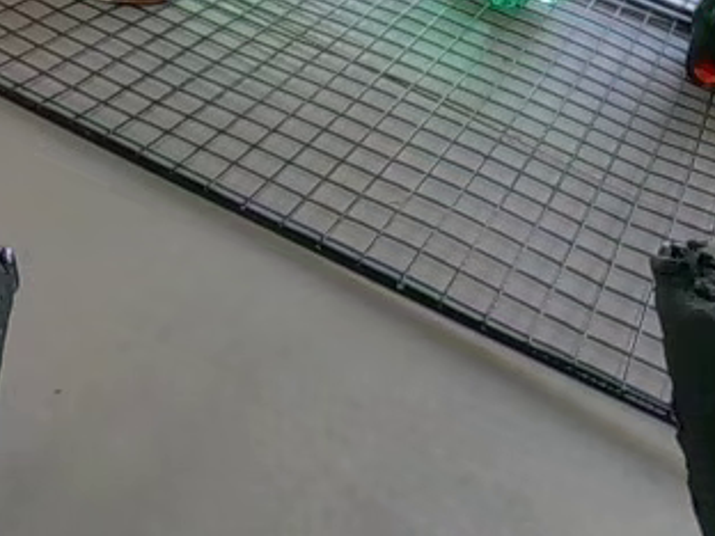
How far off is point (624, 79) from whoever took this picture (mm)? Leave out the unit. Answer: 376
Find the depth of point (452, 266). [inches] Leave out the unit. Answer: 10.3
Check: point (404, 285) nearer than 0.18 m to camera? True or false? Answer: False.
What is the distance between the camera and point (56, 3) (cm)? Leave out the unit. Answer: 31.9
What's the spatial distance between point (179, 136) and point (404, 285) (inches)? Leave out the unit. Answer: 3.4
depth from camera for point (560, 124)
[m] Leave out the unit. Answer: 0.339
